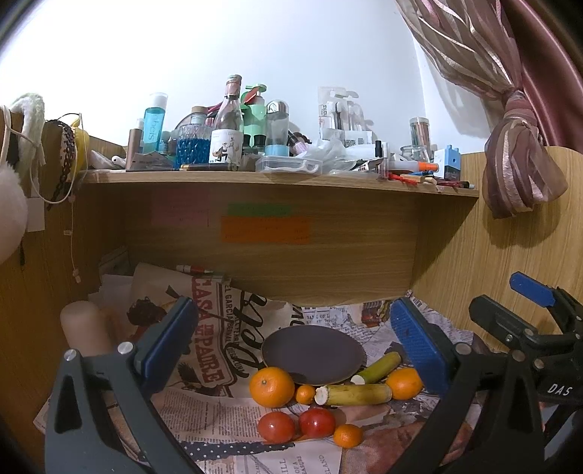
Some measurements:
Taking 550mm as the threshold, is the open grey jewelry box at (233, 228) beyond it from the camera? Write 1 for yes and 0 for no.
I can't tell, because I don't see any open grey jewelry box.
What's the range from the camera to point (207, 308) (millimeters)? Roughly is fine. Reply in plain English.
About 409mm.
